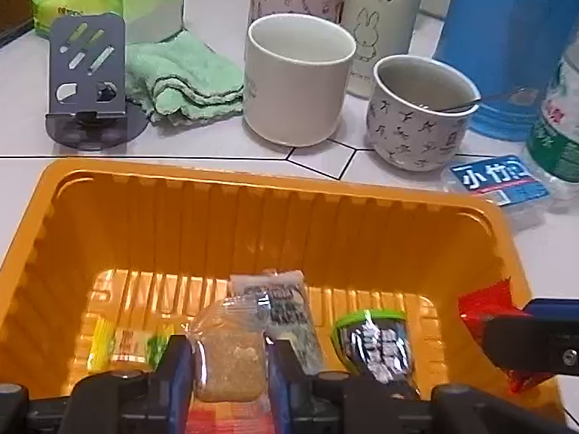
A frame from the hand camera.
where is the orange plastic tray at (129, 243) relative to the green cloth at (179, 79) in camera left/right, up/down, forward/back terms?
(1) 1 inch left, 5 inches up and 4 inches back (2) 1 inch left, 5 inches down and 4 inches back
Answer: (2)
To reach the green cloth at (179, 79), which way would the red packet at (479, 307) need to slide across the image, right or left?
(1) left (2) right
Answer: (1)
Getting the white mug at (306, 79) to the green cloth at (179, 79) means moving it which way on screen, right or left?
(1) right (2) left
Answer: (2)
